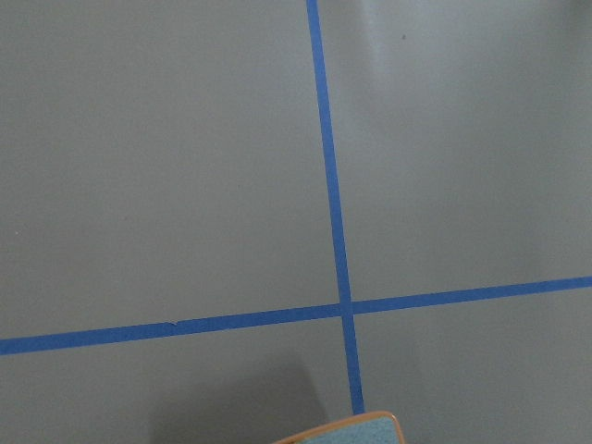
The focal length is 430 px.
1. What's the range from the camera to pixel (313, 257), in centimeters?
about 34.8 cm
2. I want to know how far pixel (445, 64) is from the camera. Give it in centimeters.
about 41.8 cm
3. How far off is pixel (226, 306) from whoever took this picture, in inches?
about 12.7 in
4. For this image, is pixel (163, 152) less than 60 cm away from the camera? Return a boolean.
true
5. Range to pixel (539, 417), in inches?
about 14.8 in
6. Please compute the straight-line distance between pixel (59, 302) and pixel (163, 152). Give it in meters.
about 0.130 m
